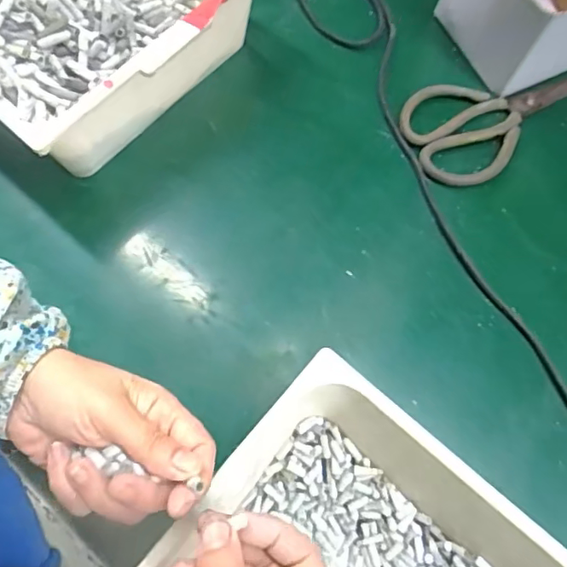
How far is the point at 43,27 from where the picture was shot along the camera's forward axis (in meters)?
0.489

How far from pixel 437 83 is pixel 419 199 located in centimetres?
13.0

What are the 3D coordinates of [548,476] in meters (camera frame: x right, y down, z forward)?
(0.209, 0.150, 0.458)

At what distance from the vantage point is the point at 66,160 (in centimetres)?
47.4

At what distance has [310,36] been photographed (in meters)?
0.567

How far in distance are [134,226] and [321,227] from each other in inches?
6.91

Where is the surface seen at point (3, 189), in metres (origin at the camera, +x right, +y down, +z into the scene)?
(-0.266, -0.090, 0.512)

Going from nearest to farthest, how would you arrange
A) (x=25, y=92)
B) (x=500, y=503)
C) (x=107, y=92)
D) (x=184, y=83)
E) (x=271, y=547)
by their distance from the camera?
(x=271, y=547)
(x=500, y=503)
(x=107, y=92)
(x=25, y=92)
(x=184, y=83)

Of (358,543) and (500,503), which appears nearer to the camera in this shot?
(500,503)

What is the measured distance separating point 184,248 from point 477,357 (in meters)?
0.275

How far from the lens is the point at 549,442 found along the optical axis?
467 millimetres

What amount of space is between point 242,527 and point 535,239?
0.384 metres

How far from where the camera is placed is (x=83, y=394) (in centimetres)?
28.1

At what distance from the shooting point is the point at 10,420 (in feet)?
0.959

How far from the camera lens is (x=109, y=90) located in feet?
1.353

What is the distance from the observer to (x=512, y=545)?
15.85 inches

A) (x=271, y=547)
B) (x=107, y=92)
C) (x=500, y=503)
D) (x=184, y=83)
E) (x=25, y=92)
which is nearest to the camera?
(x=271, y=547)

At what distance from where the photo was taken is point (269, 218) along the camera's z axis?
0.515 m

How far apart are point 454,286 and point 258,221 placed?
187 mm

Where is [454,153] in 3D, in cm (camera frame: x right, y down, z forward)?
(16.6, -12.8, 53.3)

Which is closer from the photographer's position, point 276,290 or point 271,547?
point 271,547

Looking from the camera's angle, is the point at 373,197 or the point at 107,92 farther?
the point at 373,197

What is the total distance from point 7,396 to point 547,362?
16.50 inches
